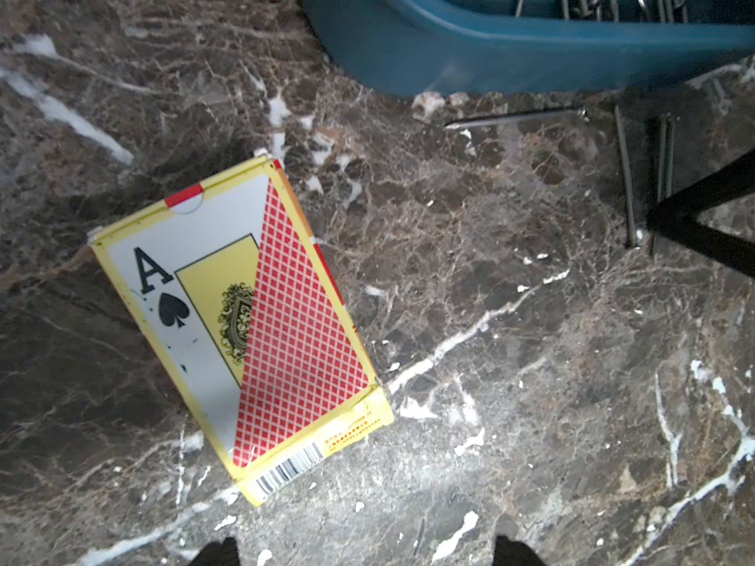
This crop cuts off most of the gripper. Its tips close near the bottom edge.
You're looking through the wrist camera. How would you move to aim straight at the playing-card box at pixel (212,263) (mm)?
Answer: 53 millimetres to the left, 48 millimetres up
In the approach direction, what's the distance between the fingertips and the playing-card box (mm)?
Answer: about 69 millimetres
